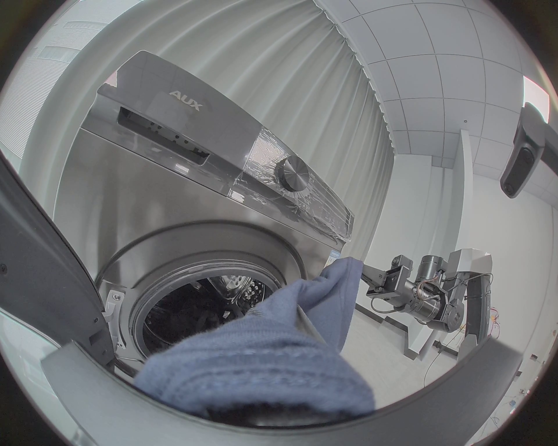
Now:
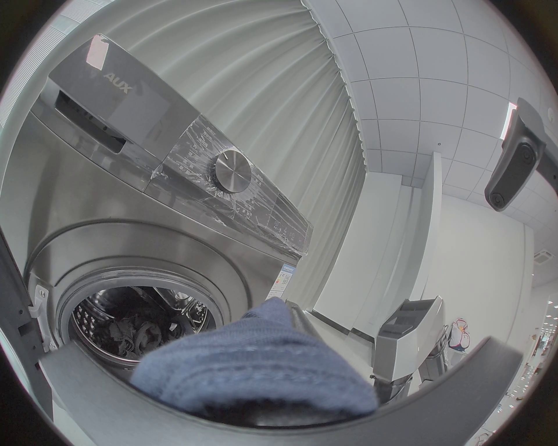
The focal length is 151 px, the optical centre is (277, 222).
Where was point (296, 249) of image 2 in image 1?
[342, 236]
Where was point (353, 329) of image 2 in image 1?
[387, 318]
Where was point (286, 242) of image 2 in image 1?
[334, 230]
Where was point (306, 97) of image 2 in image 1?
[327, 86]
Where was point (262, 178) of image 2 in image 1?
[314, 176]
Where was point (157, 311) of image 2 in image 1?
[213, 301]
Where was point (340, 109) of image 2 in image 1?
[361, 93]
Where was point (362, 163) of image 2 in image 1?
[389, 145]
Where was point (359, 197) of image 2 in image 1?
[389, 182]
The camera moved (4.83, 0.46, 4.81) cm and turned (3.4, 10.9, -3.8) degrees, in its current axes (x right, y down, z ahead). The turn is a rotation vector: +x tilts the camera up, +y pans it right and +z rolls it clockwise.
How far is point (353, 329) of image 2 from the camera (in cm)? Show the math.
Match in image 1: (387, 318)
Lens distortion: too large to triangulate
Estimated depth ~ 195.4 cm
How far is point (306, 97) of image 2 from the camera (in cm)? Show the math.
Match in image 1: (327, 86)
Lens distortion: too large to triangulate
Estimated depth ~ 100.4 cm
